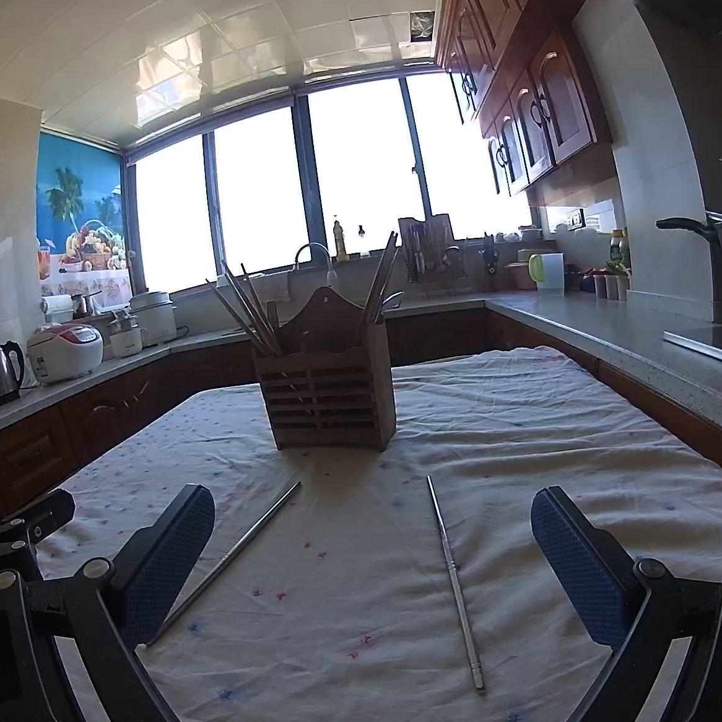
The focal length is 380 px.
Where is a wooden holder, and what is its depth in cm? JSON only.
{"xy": [329, 394], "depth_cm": 41.6}
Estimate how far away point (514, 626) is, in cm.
16.2
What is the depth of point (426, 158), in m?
1.974
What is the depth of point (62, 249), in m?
1.538
